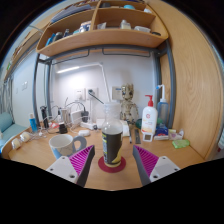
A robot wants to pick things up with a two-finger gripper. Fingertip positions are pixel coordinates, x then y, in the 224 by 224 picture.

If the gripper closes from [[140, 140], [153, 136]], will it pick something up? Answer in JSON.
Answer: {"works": false, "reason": "blocked"}

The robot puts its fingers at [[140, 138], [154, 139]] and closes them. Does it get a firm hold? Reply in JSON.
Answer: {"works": true}

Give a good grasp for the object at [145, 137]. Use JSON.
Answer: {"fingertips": [[140, 137], [153, 139]]}

